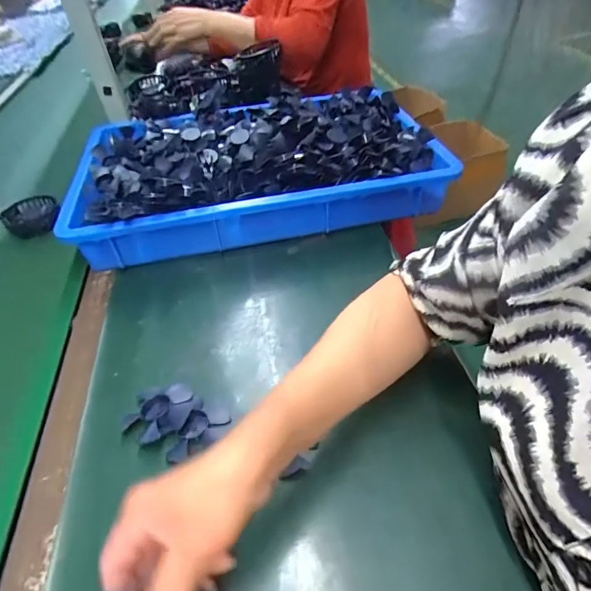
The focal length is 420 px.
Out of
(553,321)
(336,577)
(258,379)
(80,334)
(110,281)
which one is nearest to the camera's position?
(553,321)

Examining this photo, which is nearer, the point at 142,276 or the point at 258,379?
the point at 258,379

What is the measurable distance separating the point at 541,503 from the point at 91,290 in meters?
0.54

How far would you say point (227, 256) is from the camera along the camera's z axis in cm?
61.0

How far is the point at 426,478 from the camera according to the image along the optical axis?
0.37 meters

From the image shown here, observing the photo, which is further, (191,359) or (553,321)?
(191,359)

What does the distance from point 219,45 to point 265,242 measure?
0.83m

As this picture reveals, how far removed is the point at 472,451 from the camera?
1.218 ft

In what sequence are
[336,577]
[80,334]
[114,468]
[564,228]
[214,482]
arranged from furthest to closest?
[80,334], [114,468], [336,577], [214,482], [564,228]

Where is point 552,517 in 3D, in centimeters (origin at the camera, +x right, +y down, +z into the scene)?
(14.0, 12.1, 22.6)

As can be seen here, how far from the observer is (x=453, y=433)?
385 millimetres

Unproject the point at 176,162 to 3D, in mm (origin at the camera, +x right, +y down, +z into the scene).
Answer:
(-183, -204, 638)

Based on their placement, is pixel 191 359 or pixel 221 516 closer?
pixel 221 516

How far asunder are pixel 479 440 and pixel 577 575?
0.16m

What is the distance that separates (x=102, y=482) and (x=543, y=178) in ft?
1.34

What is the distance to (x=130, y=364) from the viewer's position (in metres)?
0.48

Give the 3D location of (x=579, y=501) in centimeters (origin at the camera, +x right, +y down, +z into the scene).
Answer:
(14.6, 10.6, 21.4)

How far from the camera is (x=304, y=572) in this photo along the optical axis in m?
0.32

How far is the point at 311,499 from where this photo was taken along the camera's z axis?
1.183ft

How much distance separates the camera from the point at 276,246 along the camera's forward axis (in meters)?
0.62

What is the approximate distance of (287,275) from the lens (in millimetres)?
584

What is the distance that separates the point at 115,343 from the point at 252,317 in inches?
6.56

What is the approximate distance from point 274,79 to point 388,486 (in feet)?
2.85
